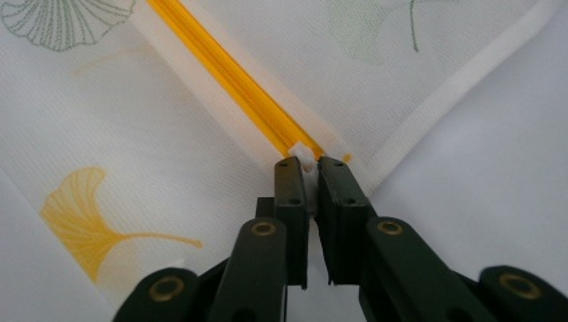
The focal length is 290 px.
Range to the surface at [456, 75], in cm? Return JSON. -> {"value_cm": 13.7}
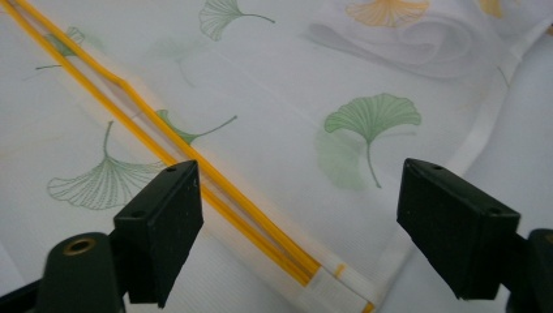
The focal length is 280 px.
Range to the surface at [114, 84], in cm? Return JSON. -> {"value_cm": 19.9}
